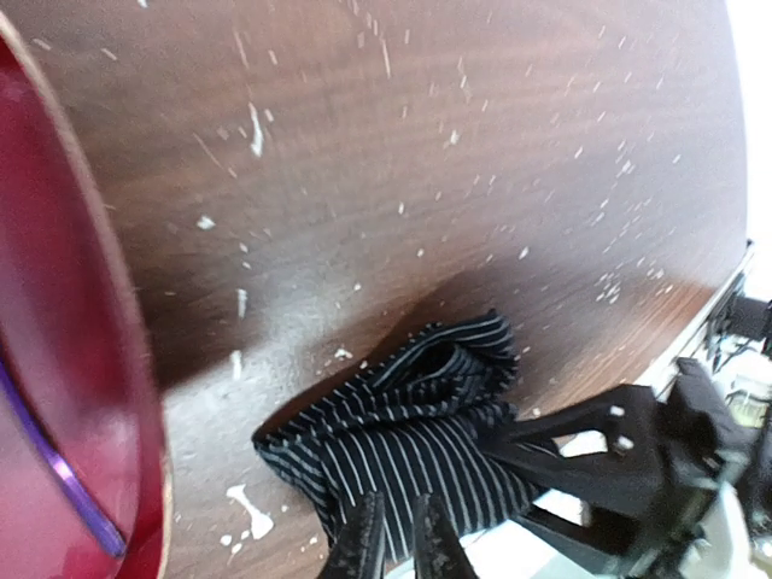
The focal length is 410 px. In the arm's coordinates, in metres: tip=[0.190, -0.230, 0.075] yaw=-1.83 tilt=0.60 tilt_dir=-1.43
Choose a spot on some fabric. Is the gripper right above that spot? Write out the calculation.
Fabric: at (395, 433)
Where the gripper would land: (310, 409)
Error right in the image ≈ 0.026 m
Error up in the image ≈ -0.009 m
Image right, in the arm's axes = (cos(yaw), sin(yaw)) = (cos(-1.83), sin(-1.83)) = (-0.256, -0.967)
Image up, in the arm's axes = (-sin(yaw), cos(yaw)) = (0.967, -0.256)
Move = error right * image right + error up * image up = 0.026 * (-0.256, -0.967) + (-0.009) * (0.967, -0.256) = (-0.015, -0.023) m
New position = tip + move = (0.190, -0.230) + (-0.015, -0.023) = (0.175, -0.253) m
Distance to move = sqrt((-0.015)^2 + (-0.023)^2) = 0.027 m
Lined up (within 0.02 m)? 0.027 >= 0.02, so no
